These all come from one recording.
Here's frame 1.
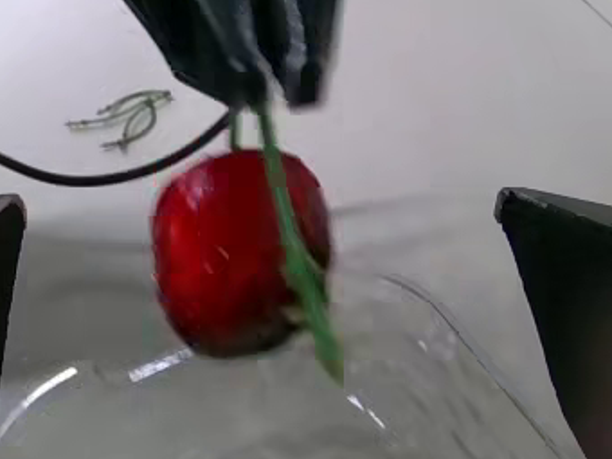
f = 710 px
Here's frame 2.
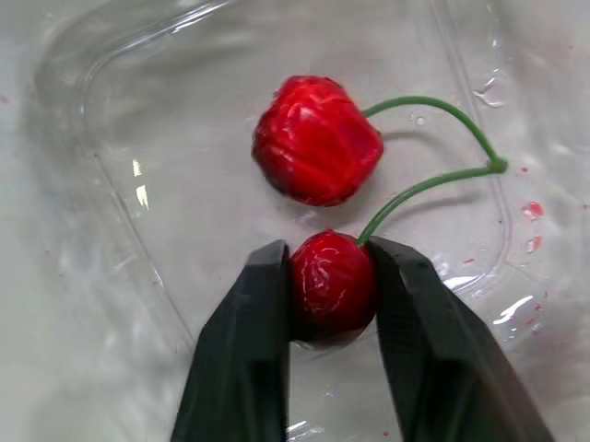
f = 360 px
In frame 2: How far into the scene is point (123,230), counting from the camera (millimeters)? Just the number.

103

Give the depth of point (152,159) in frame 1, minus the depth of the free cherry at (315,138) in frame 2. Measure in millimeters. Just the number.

289

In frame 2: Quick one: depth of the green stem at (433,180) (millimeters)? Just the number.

104

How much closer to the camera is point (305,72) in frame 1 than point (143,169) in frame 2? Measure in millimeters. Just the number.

38

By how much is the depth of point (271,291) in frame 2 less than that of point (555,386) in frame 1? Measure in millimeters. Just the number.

21

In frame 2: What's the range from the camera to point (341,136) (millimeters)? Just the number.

83

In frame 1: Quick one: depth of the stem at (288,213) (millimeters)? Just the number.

85

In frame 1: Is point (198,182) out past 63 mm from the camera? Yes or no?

yes

